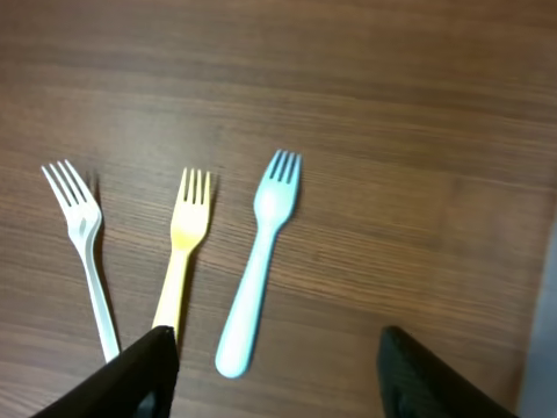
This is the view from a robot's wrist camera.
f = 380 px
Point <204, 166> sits 10.6 in from the camera.
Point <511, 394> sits 9.4 in from the camera.
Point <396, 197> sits 10.1 in from the camera.
